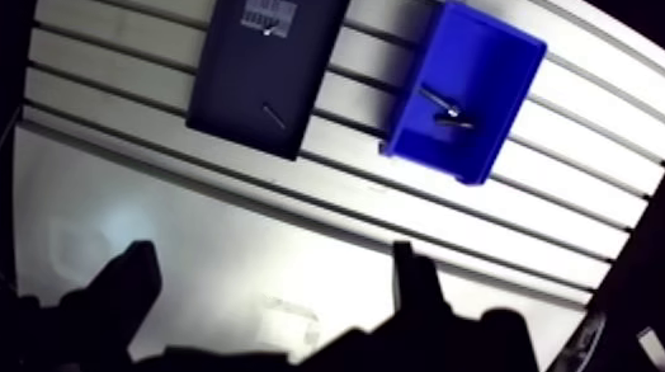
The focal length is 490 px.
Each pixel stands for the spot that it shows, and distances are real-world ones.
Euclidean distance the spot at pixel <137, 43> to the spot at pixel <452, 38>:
0.34 meters.
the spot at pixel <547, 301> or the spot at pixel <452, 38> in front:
The spot at pixel <452, 38>.
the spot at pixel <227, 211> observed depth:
0.55 meters.
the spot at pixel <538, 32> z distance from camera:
0.46 meters.
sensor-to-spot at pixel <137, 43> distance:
0.49 meters.
